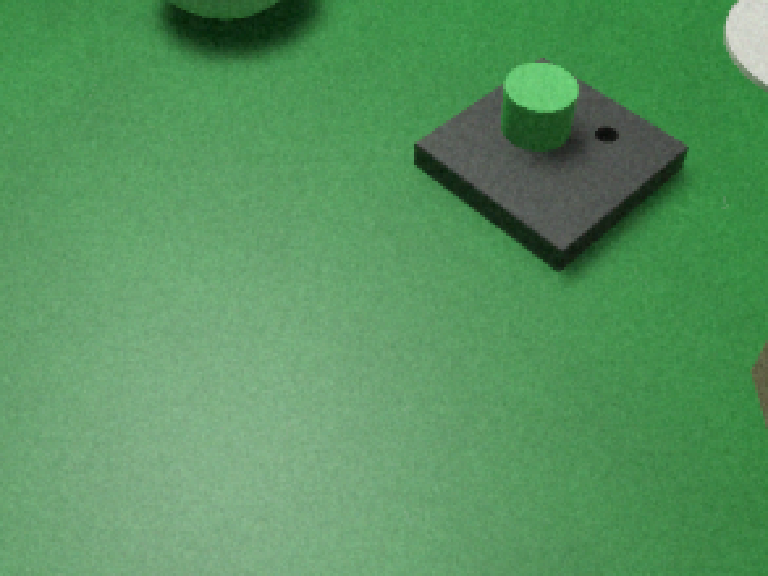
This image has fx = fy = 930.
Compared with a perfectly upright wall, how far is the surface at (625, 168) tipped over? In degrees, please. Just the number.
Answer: 90
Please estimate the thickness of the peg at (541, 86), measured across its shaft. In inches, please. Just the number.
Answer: 1.2
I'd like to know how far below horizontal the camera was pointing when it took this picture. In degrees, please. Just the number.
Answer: 54
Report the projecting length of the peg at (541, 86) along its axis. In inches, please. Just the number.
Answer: 0.9
